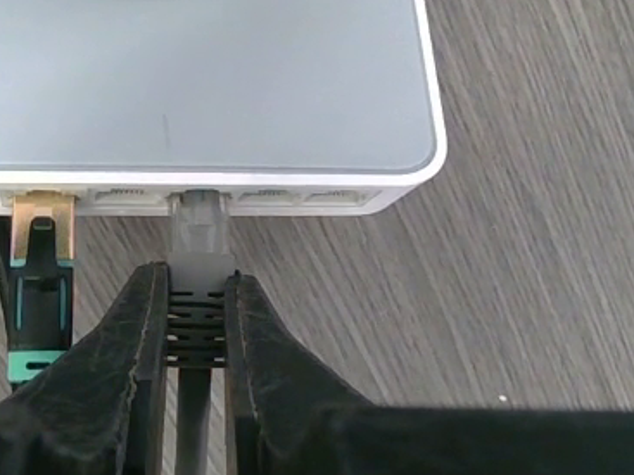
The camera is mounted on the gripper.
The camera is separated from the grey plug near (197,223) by 14.2cm.
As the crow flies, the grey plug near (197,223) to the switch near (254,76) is 3.1cm.
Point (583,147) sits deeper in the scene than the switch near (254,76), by 8.2cm.
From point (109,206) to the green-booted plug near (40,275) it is 2.1cm.
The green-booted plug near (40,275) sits 13.3cm from the camera.
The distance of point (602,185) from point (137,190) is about 15.0cm.
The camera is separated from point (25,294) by 13.3cm.
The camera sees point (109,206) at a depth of 14.7cm.
